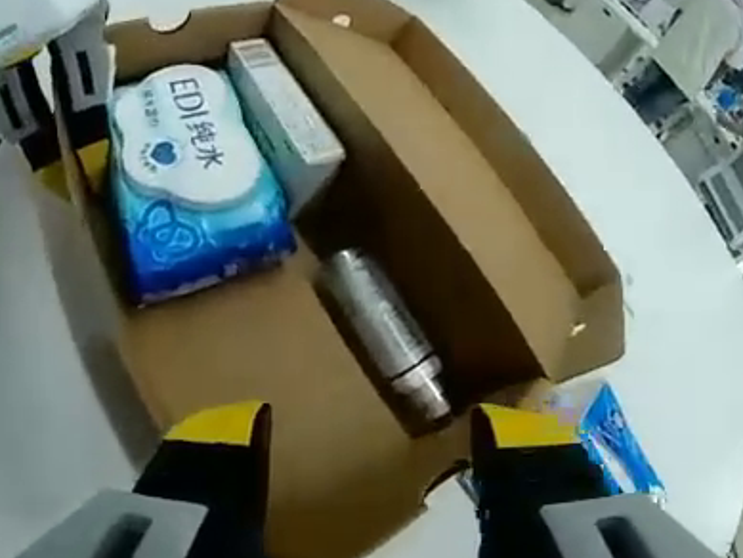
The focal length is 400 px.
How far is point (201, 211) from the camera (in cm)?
18.8
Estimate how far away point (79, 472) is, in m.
0.141
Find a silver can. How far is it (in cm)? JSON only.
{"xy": [360, 287], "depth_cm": 22.7}
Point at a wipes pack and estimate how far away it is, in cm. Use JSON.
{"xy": [199, 199], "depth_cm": 18.3}
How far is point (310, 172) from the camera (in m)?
0.224
